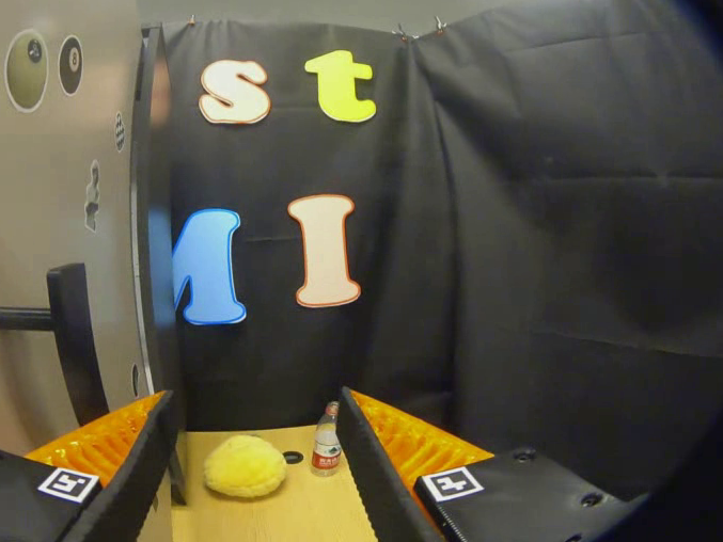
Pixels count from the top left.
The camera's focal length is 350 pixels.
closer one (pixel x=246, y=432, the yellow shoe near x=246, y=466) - The yellow shoe near x=246, y=466
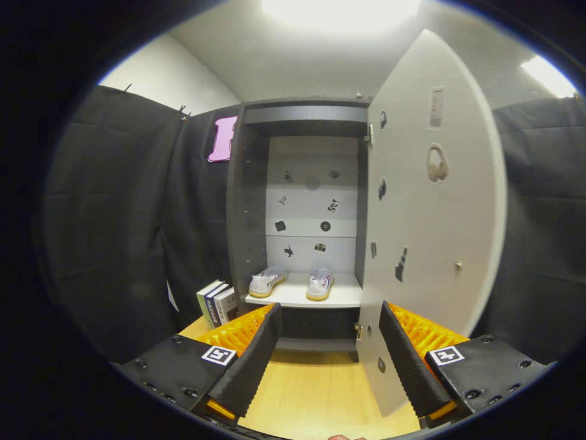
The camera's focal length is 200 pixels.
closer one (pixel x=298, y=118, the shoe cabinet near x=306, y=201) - Pixel x=298, y=118
